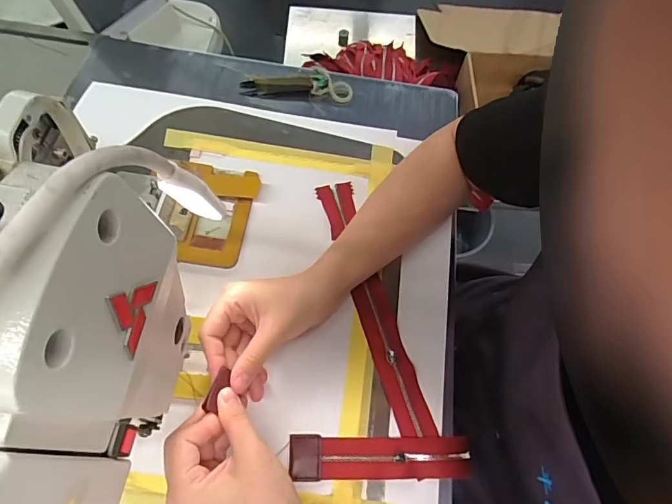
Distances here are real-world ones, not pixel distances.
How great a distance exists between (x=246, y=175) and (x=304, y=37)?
70.0 centimetres

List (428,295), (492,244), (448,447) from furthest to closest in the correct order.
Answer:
(492,244), (428,295), (448,447)

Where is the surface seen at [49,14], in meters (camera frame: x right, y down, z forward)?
(-0.499, -0.413, 0.778)

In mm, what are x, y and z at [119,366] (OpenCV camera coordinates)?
(-97, 51, 200)

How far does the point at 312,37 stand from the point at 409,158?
73.5 cm

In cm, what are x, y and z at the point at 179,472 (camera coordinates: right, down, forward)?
(-10.0, 14.1, 28.6)

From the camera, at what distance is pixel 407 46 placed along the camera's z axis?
1032 mm

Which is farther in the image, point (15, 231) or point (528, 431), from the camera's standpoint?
point (528, 431)

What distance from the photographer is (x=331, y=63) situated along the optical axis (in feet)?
2.726

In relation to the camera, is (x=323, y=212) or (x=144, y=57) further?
(x=144, y=57)

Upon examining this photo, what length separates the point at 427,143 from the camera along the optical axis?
1.454 feet

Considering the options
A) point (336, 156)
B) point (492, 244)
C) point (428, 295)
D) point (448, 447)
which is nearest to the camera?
point (448, 447)

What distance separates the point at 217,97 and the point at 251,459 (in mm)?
409

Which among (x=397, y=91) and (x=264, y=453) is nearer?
(x=264, y=453)

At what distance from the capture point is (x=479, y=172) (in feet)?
1.412

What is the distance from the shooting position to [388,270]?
43.4 centimetres

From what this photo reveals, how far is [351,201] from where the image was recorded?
48.7 centimetres

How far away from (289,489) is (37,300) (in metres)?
0.215

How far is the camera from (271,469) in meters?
0.299

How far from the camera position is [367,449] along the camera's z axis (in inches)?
14.64

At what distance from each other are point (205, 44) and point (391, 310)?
61.6 cm

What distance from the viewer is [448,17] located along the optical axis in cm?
108.2

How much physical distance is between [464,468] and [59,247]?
1.146ft
